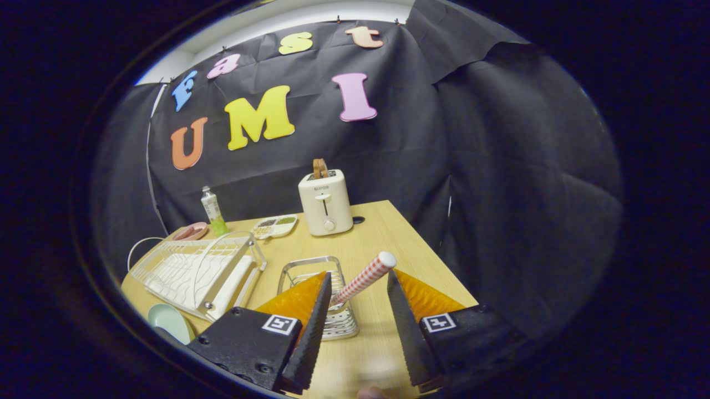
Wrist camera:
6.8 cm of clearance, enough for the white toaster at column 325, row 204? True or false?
false

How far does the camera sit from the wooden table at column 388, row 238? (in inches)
15.6

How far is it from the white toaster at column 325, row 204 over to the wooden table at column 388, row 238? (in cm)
17.4

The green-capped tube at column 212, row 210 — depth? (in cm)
45.2

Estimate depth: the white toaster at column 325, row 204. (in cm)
42.5

